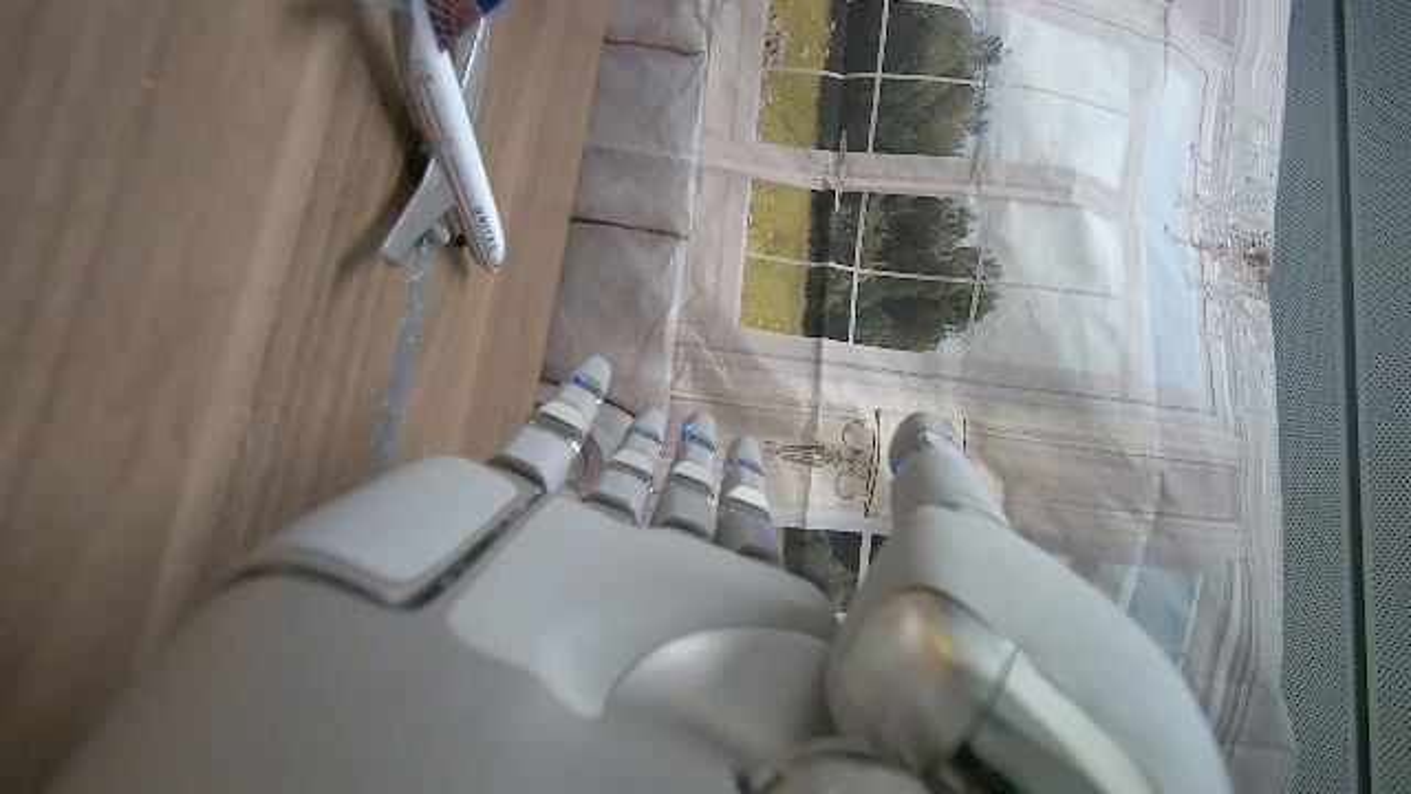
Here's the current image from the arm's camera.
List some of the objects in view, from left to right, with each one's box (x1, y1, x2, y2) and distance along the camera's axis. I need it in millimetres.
white toy airplane: [366, 0, 505, 271]; 162 mm
printed window backdrop: [739, 181, 1003, 351]; 539 mm
printed window backdrop: [756, 0, 1003, 157]; 534 mm

